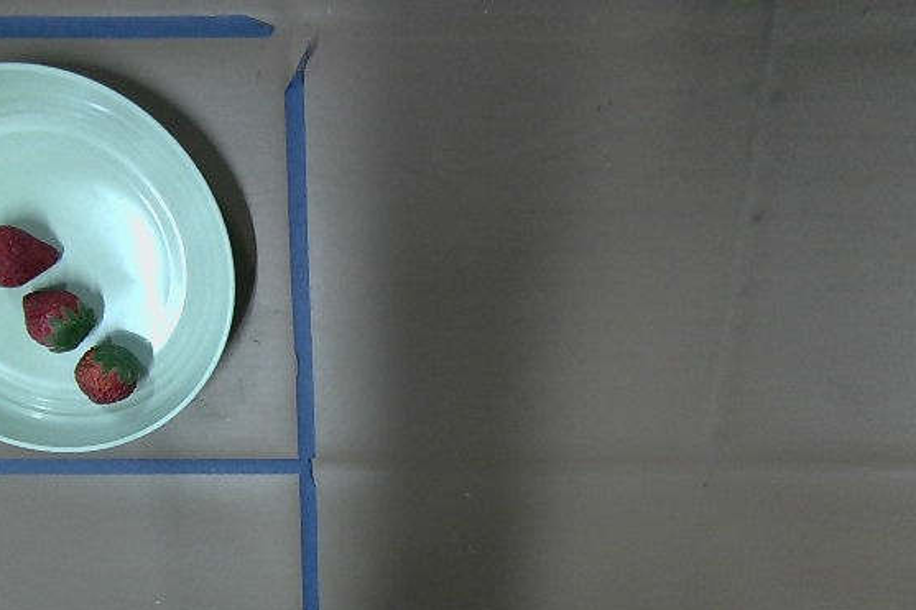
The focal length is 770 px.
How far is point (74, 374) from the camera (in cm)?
41.1
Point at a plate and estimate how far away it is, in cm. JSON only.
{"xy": [37, 148], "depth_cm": 38.5}
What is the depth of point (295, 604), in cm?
48.9
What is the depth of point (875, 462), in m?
0.461
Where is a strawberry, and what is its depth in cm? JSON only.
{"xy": [12, 255], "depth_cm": 38.4}
